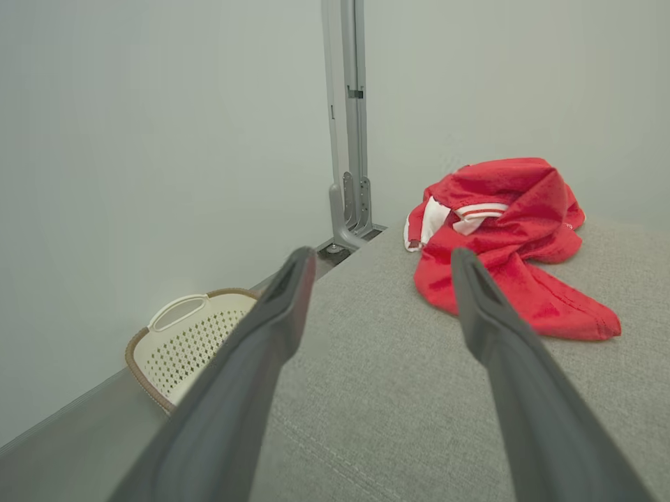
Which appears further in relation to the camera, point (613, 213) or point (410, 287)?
point (613, 213)

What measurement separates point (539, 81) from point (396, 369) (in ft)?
2.372

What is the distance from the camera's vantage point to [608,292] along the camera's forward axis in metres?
0.296

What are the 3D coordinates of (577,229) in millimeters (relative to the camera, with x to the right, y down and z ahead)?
(314, -27, 408)

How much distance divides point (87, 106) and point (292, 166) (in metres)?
0.404

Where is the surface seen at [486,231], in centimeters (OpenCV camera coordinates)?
(16.3, -2.1, 35.3)

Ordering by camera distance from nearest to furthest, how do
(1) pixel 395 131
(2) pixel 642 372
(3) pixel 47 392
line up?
(2) pixel 642 372
(3) pixel 47 392
(1) pixel 395 131

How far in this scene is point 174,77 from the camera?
1.931ft

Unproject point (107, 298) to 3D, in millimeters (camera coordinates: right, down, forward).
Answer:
(-381, 79, 611)

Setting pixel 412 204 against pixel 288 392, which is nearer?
pixel 288 392

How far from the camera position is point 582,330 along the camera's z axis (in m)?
0.251

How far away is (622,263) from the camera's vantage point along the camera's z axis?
331 millimetres

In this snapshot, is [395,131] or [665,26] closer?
[665,26]

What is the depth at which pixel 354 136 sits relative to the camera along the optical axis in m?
0.995

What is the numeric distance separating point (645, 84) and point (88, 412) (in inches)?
46.46

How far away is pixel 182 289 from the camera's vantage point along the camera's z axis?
0.705 m

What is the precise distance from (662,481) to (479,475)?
105 mm

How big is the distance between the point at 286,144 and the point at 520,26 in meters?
0.563

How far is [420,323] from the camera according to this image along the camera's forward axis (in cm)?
30.2

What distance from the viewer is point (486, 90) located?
0.744 metres

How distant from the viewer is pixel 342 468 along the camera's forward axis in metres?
0.229

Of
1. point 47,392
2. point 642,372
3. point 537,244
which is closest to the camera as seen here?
point 642,372

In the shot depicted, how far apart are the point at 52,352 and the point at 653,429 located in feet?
2.475
